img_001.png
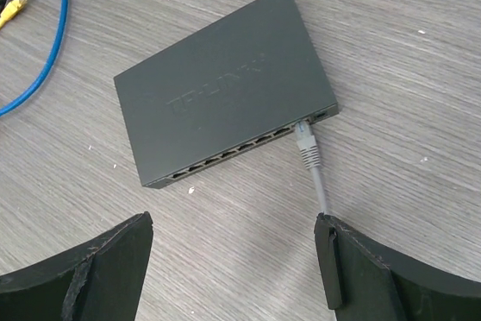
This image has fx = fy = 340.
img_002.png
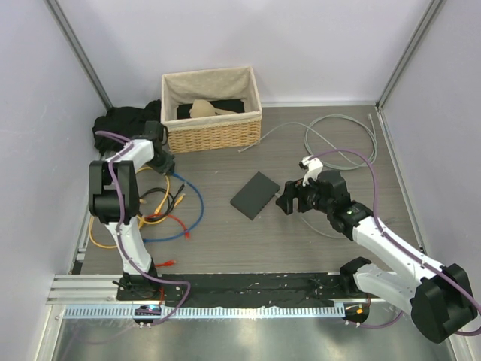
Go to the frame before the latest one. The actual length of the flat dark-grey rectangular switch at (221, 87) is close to 15 centimetres.
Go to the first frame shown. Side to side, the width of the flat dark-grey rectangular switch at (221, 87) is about 10 centimetres.
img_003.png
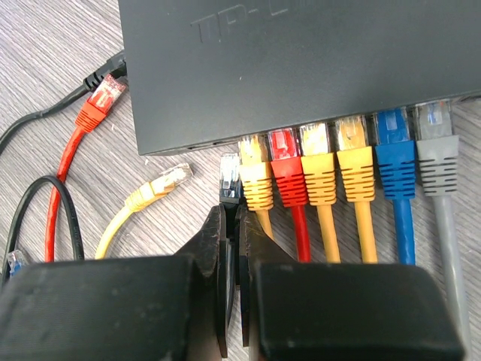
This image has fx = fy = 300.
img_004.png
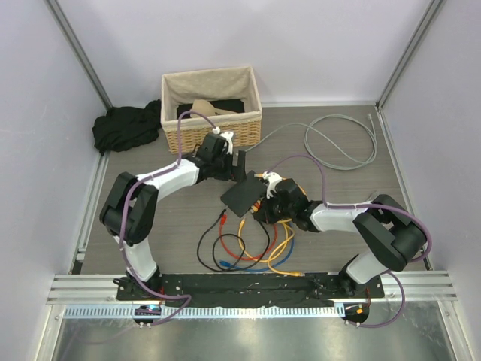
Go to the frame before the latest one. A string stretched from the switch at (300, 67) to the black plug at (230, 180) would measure 6 centimetres.
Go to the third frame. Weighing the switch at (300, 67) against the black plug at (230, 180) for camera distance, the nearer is the switch.
